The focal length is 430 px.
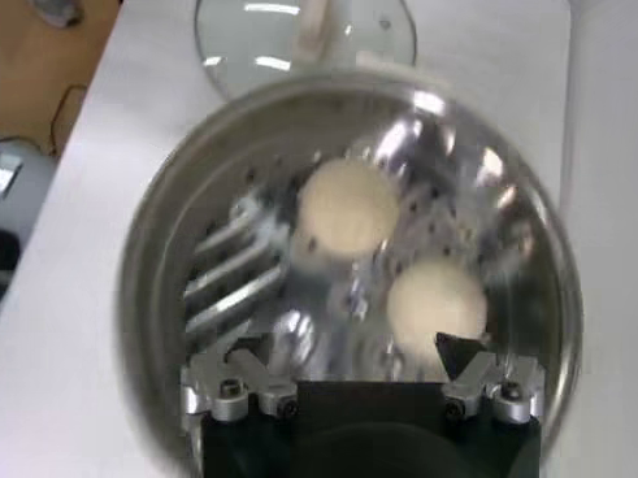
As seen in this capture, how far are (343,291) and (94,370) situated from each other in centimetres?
27.6

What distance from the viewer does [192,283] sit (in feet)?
1.051

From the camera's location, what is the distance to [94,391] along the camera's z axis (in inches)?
16.75

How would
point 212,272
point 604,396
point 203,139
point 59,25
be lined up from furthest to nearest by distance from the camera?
point 59,25 → point 604,396 → point 212,272 → point 203,139

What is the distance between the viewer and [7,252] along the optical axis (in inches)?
34.62

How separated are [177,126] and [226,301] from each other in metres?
0.264

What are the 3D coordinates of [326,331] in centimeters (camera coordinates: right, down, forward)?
(0.6, 7.2, 32.8)

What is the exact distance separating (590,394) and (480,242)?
0.297 metres

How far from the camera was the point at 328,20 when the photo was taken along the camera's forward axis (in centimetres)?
52.1

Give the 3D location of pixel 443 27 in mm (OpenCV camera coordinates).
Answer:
(174, -294, 585)

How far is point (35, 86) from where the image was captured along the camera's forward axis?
49.78 inches

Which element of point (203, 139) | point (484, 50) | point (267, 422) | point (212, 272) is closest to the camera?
point (267, 422)

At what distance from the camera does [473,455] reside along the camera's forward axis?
132 millimetres

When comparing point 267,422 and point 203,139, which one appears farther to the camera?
point 203,139

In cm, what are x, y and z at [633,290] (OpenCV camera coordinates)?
(35.3, 5.7, 45.9)

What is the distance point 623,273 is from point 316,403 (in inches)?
18.22

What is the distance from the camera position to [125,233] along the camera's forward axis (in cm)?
46.3

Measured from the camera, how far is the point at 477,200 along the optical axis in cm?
34.0

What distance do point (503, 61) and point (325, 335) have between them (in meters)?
0.491

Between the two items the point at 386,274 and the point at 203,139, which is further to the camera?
the point at 386,274

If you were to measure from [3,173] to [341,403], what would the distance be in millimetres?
1096

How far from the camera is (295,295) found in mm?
332

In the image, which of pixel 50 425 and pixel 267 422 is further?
pixel 50 425
